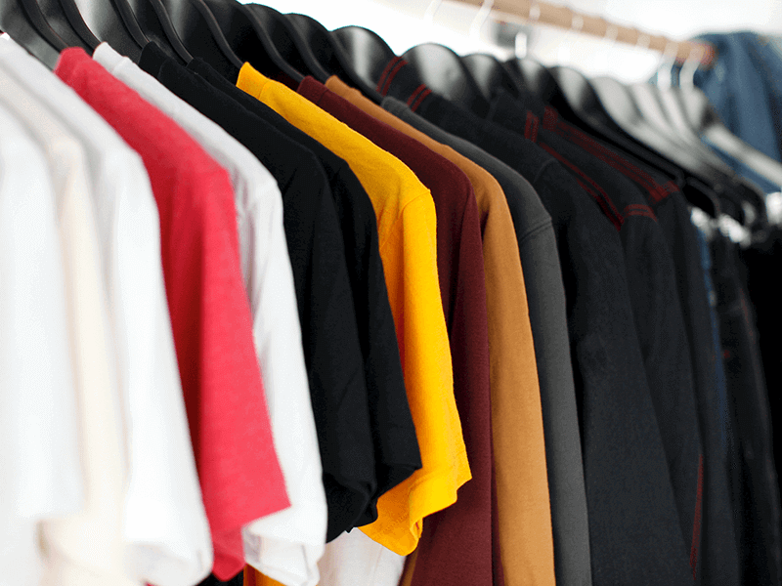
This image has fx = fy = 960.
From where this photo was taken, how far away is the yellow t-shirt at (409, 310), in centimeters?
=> 69.4
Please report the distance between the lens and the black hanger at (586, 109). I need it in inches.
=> 43.2
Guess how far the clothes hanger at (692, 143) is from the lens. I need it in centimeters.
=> 111.2
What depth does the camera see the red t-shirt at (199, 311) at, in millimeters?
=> 612
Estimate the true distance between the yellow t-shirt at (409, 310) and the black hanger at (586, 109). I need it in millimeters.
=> 505
